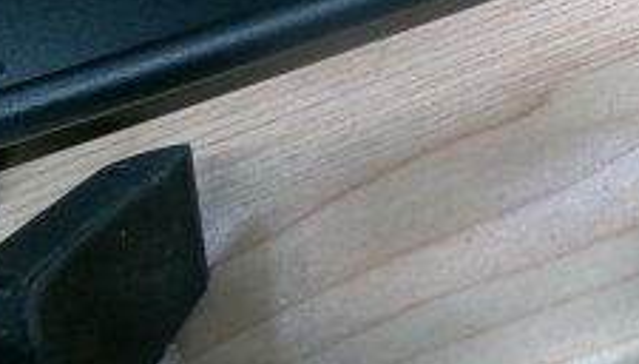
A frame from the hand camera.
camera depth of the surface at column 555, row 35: 14cm
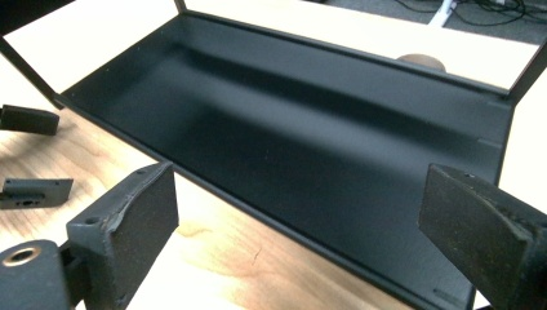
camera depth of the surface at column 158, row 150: 22cm
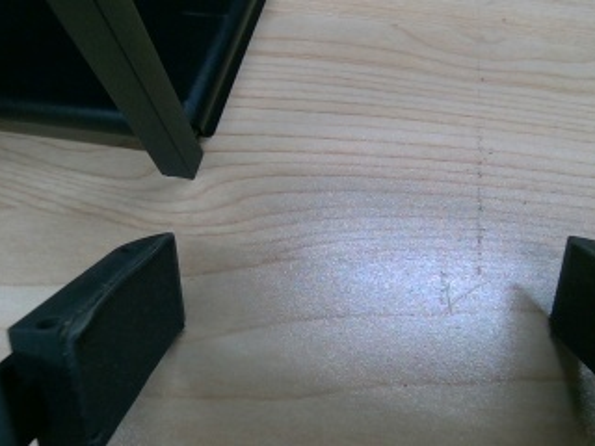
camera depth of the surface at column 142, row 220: 14cm
